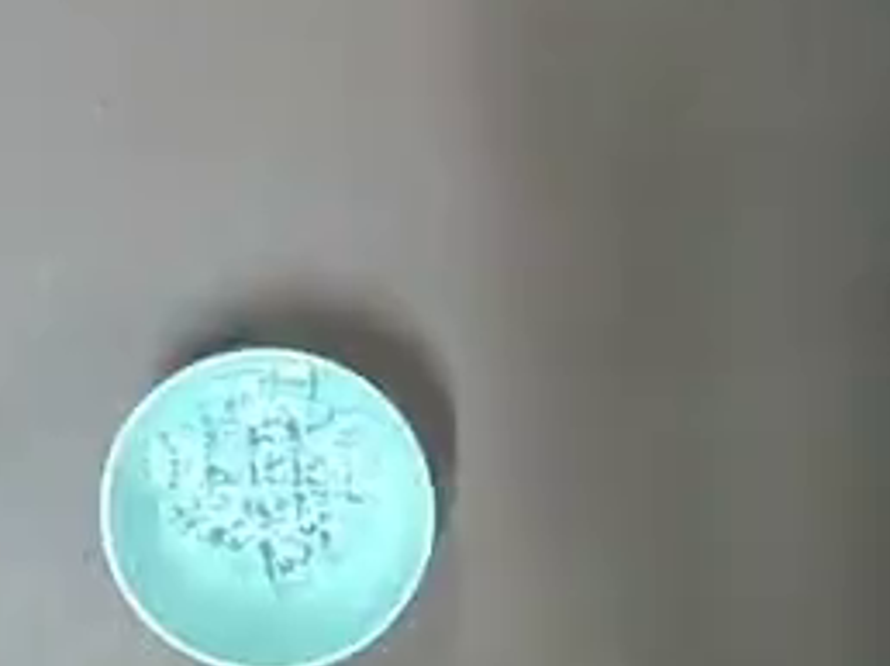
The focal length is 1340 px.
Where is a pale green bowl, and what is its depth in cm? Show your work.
Location: (270, 488)
Edge pixels: (101, 512), (436, 512)
Apparent size = 436 − 101 = 335 px
Physical size ≈ 13.9 cm
Distance = focal length × physical size ÷ apparent size = 1340 × 13.9 ÷ 335 = 55.6 cm
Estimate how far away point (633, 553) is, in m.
0.596
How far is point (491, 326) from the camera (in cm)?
58.7
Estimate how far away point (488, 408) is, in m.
0.591
